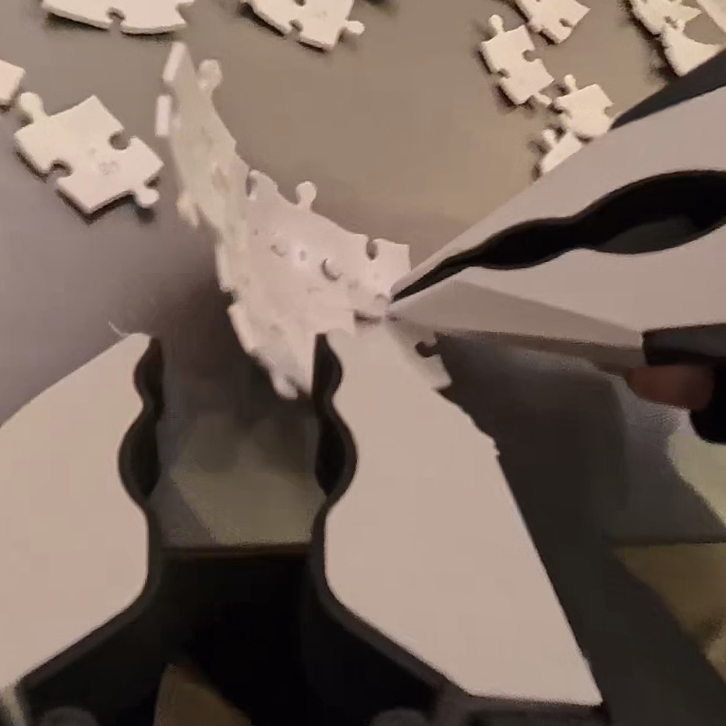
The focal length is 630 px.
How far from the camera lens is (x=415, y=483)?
0.090 m

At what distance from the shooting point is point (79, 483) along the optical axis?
0.080 metres

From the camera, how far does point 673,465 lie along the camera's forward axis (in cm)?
23.1

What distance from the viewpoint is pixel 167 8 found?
0.599ft

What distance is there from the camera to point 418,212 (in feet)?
0.697

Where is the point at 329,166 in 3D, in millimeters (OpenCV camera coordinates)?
(-14, -60, 199)

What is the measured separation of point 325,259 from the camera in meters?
0.173

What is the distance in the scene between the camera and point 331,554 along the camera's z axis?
7.6 centimetres

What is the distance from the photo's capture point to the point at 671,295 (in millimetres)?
147

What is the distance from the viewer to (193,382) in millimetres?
151

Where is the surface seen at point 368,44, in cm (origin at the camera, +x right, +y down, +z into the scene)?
(-0.3, -11.0, 22.9)
